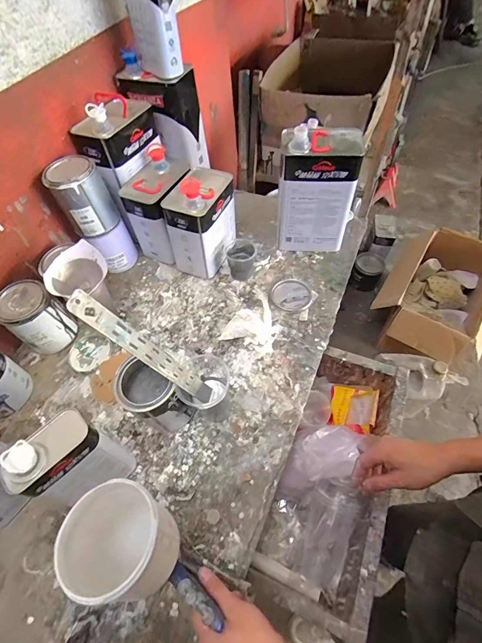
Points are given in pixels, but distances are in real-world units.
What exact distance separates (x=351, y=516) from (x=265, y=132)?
1152 mm

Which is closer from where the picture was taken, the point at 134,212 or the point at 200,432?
the point at 200,432

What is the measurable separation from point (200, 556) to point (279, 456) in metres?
0.193

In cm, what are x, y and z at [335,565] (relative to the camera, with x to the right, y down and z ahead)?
(18.9, 48.8, 66.9)

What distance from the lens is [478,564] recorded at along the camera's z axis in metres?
0.294

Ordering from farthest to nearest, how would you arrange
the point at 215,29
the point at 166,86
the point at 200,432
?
the point at 215,29 → the point at 166,86 → the point at 200,432

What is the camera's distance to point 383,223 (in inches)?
64.32

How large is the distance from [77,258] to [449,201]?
7.139ft

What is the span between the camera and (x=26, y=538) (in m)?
0.542

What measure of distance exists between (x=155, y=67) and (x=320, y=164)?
43.3 centimetres

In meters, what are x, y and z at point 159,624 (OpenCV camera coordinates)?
(-0.115, 0.428, 0.473)

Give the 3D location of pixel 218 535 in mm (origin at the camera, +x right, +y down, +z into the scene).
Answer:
(-35, 339, 528)

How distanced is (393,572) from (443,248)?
1.313m

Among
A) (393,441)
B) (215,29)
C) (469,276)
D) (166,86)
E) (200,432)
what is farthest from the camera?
(469,276)

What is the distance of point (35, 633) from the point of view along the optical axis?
47.7cm

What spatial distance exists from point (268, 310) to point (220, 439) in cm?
29.9

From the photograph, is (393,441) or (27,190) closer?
(393,441)

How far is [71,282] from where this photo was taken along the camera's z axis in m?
0.683

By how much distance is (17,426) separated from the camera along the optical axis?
64.7 cm

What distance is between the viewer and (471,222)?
79.83 inches

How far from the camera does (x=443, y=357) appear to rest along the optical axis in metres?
1.312

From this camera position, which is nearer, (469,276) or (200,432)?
(200,432)

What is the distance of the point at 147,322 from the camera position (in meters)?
0.754
